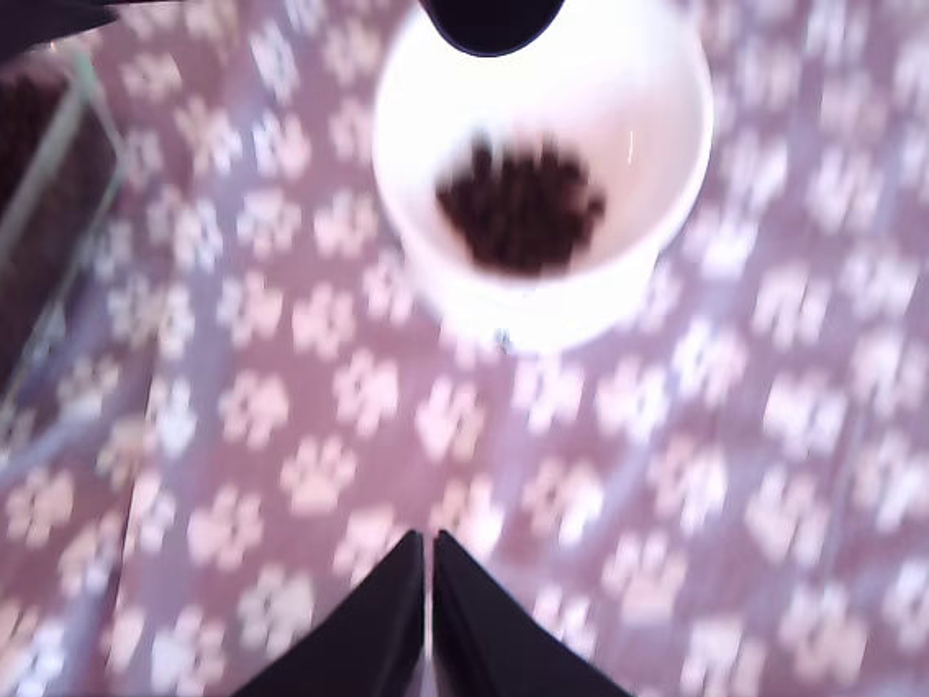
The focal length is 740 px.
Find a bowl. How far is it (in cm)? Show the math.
Pixel: (651, 148)
Opposite edges: (376, 177), (703, 177)
Apparent span = 703 - 376 = 327 px
True span: about 12.5 cm
Depth = focal length * true span / apparent span = 740 * 12.5 / 327 = 28.3 cm
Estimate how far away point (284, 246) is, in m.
0.367
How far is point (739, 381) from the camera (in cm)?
32.3
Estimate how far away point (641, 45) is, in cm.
29.1
